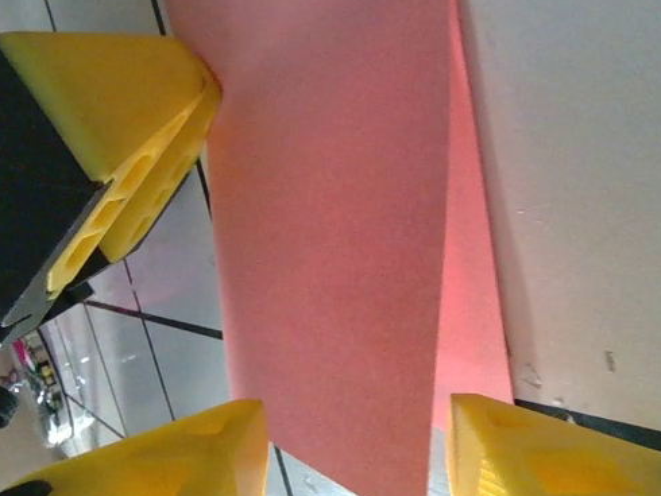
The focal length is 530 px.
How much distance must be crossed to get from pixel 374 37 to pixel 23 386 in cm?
51.0

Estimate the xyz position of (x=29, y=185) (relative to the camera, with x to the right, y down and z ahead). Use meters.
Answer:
(-0.060, -0.012, 0.105)

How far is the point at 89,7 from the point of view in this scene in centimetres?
20.3

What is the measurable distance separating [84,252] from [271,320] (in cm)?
6.1

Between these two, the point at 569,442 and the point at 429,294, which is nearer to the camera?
the point at 569,442

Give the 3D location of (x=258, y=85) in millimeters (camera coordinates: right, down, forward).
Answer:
(-19, -43, 138)

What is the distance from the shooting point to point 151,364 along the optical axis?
0.27m

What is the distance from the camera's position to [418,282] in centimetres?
11.6

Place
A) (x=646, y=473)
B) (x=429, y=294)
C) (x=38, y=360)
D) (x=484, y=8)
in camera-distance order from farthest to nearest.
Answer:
(x=38, y=360), (x=429, y=294), (x=484, y=8), (x=646, y=473)

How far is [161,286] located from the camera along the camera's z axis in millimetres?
233

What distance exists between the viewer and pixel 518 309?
100 mm

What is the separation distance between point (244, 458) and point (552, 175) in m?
0.07

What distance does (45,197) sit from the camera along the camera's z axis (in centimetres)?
10.6

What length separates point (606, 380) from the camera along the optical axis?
3.59 inches

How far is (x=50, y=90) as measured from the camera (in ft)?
0.34

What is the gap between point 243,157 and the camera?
0.15 m

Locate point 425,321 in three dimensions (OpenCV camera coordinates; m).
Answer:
(0.021, 0.016, 0.119)

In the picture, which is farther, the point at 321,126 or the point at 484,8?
the point at 321,126

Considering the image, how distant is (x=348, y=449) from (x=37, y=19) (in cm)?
24.1

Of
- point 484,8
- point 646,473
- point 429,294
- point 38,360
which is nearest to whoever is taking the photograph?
point 646,473

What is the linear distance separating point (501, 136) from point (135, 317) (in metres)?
0.23

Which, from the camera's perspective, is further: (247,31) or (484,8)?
(247,31)
